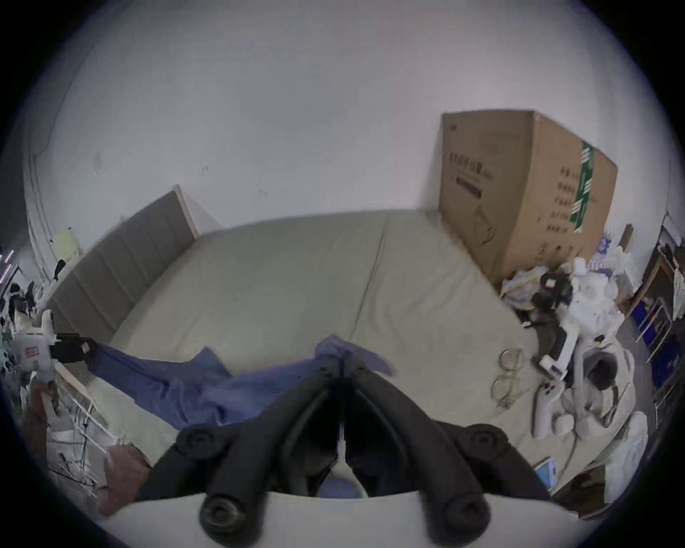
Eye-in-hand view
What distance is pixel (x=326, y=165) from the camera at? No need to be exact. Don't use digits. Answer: eighty-eight centimetres
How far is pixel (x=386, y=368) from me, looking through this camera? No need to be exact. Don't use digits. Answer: thirty-six centimetres
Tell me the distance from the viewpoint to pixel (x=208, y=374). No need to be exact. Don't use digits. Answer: thirty-six centimetres
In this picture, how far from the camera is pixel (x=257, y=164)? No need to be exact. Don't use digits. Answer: eighty-eight centimetres
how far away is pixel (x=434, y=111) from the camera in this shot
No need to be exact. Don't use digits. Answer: sixty-six centimetres
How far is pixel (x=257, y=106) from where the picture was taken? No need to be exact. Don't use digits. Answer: sixty-eight centimetres
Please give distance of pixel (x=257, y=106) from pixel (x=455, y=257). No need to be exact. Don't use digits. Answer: one hundred eight centimetres
